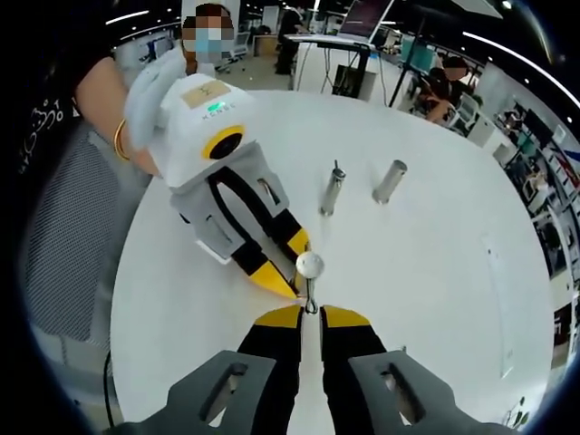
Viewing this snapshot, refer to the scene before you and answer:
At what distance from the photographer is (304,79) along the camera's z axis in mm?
1577

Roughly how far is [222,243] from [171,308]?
0.335ft

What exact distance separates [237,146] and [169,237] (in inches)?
6.02

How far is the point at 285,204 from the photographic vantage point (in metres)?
0.159

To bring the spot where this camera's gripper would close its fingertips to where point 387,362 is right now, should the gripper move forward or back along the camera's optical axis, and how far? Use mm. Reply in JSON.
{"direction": "back", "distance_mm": 80}

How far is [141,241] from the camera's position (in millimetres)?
175

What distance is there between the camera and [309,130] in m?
0.324

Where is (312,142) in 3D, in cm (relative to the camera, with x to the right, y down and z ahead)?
(1.7, -13.1, 30.1)

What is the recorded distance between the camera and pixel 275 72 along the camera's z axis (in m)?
2.648

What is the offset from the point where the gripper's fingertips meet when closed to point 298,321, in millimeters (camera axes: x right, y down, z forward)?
(-6, -9, -34)

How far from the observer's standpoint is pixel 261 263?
0.468ft

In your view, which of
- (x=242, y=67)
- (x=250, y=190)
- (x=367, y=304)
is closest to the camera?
(x=250, y=190)

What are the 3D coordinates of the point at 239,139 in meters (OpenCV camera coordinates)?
(-0.036, -0.047, 0.098)

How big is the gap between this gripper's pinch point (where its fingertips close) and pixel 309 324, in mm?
47

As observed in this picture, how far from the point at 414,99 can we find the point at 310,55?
1.286 m

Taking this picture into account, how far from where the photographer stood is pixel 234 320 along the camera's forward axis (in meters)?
0.152

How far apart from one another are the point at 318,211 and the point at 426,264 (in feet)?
0.508

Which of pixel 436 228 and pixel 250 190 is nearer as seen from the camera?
pixel 250 190

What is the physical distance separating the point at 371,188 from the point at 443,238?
0.447 feet

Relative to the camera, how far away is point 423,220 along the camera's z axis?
241mm

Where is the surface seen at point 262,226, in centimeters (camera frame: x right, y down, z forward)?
(-3.5, 0.4, 16.6)

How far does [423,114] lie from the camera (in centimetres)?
157.5

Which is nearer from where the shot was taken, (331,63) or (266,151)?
(266,151)

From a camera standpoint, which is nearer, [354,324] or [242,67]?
[354,324]

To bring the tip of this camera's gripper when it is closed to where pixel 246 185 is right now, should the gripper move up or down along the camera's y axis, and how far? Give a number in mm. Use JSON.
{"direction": "up", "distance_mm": 90}

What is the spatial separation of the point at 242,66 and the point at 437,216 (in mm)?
4392

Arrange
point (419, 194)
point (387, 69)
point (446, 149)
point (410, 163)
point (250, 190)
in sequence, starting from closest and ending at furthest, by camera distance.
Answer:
point (250, 190) < point (419, 194) < point (410, 163) < point (446, 149) < point (387, 69)
